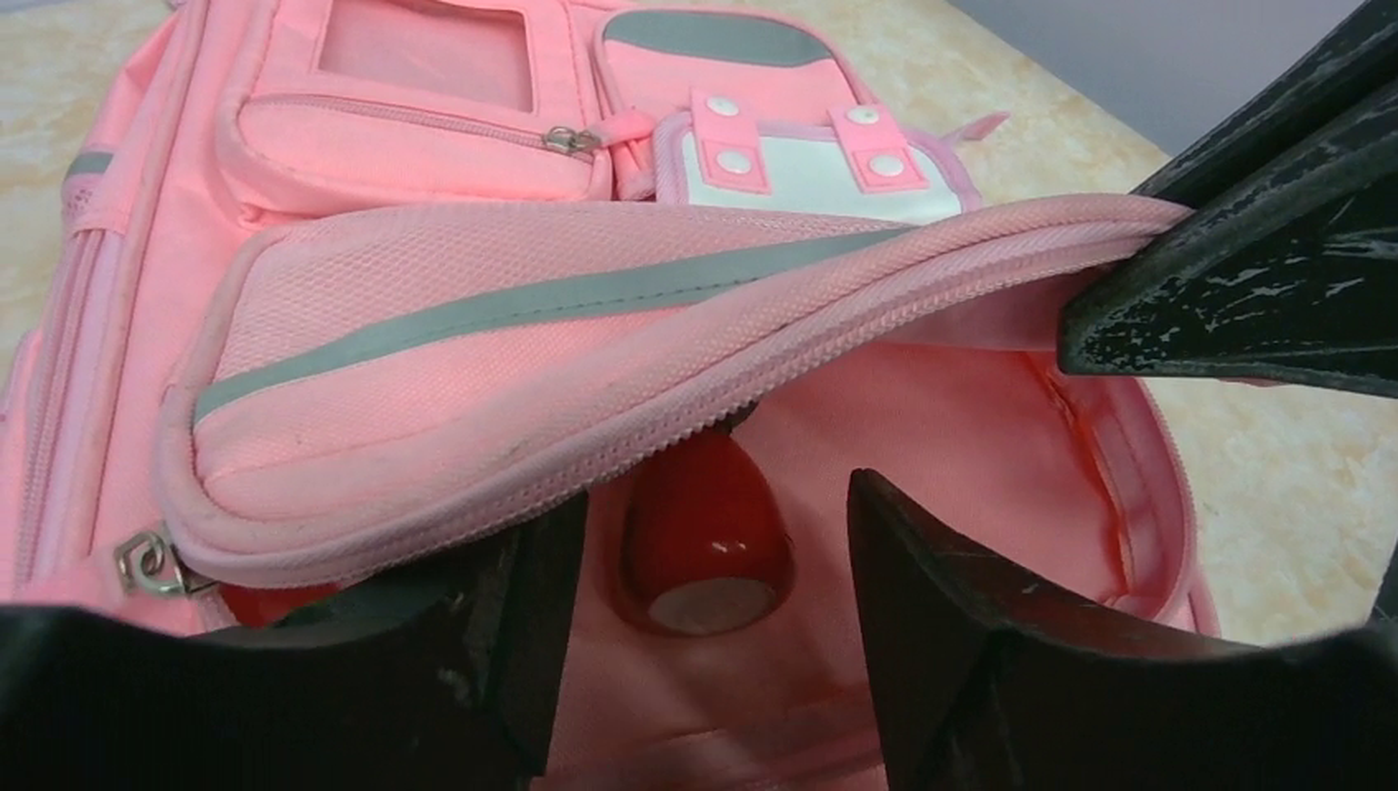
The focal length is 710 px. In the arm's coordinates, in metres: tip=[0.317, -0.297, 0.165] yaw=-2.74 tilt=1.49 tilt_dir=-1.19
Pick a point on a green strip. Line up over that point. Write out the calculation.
Green strip: at (671, 284)
Where the gripper would land: (711, 487)
Offset right in the image ~ -0.013 m
Offset up in the image ~ 0.025 m
Image right, in the arm's axes = (cos(yaw), sin(yaw)) = (cos(-2.74), sin(-2.74)) = (-0.920, -0.391)
Image up, in the arm's axes = (-sin(yaw), cos(yaw)) = (0.391, -0.920)
Move = offset right * image right + offset up * image up = -0.013 * (-0.920, -0.391) + 0.025 * (0.391, -0.920) = (0.022, -0.018) m
Goal = tip + move = (0.317, -0.297) + (0.022, -0.018) = (0.339, -0.315) m
Length of the move = sqrt(0.022**2 + (-0.018)**2) = 0.028 m
Already lined up (within 0.02 m)? 0.028 >= 0.02, so no
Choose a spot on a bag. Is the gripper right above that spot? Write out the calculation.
Bag: at (526, 267)
Where the gripper would land: (711, 487)
Offset right in the image ~ -0.042 m
Offset up in the image ~ 0.030 m
Image right, in the arm's axes = (cos(yaw), sin(yaw)) = (cos(-2.74), sin(-2.74)) = (-0.920, -0.391)
Image up, in the arm's axes = (-sin(yaw), cos(yaw)) = (0.391, -0.920)
Move = offset right * image right + offset up * image up = -0.042 * (-0.920, -0.391) + 0.030 * (0.391, -0.920) = (0.050, -0.011) m
Goal = tip + move = (0.317, -0.297) + (0.050, -0.011) = (0.367, -0.308) m
Length of the move = sqrt(0.050**2 + (-0.011)**2) = 0.051 m
Lined up (within 0.02 m)? 0.051 >= 0.02, so no
